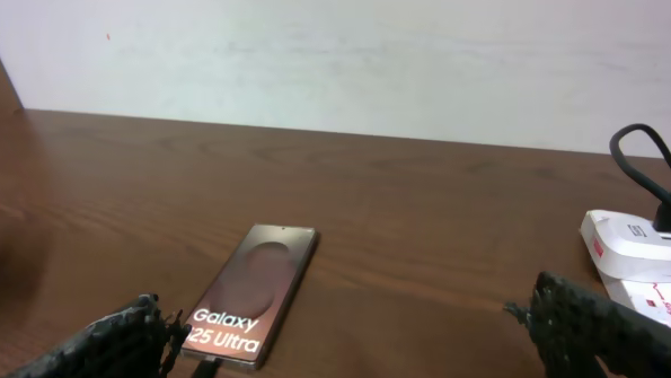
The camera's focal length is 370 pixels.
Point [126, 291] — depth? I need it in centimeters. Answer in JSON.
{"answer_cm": 33.9}

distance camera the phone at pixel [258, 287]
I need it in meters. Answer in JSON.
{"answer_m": 0.321}

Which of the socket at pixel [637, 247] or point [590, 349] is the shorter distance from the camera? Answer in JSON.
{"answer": "point [590, 349]"}

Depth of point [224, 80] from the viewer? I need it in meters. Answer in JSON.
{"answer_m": 0.654}

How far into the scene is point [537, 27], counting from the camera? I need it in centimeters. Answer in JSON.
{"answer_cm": 47.4}

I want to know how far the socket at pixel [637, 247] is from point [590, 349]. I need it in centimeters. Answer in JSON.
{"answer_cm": 27.8}

